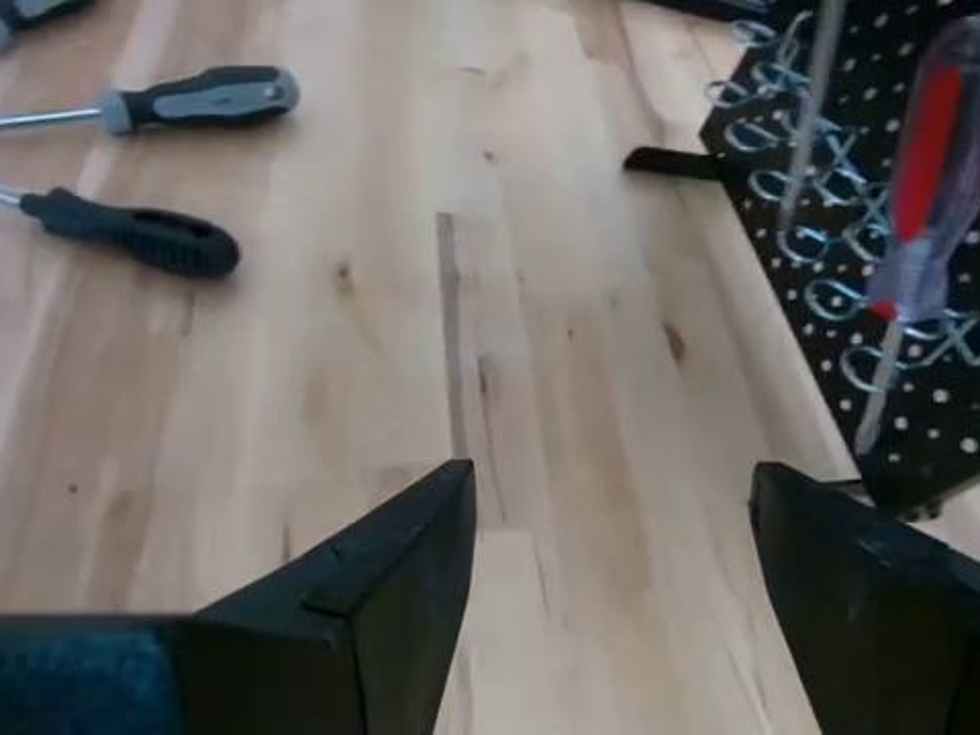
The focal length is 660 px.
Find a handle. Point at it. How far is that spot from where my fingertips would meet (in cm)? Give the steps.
Where the fingertips would meet: pixel (617, 483), depth: about 10.9 cm
Handle: pixel (172, 241), depth: about 29.6 cm
Forward = object depth - fingertip depth = 29.6 - 10.9 = 18.7 cm
Right of the fingertips: about -18.4 cm
Down from the fingertips: about -7.7 cm
Straight-line distance = sqrt(forward^2 + right^2 + down^2) = sqrt(18.7^2 + (-18.4)^2 + (-7.7)^2) = 27.3 cm
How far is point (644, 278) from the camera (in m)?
0.408
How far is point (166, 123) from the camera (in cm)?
35.0
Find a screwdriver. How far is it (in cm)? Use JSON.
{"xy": [970, 64], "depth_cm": 21.2}
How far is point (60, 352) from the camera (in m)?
0.273
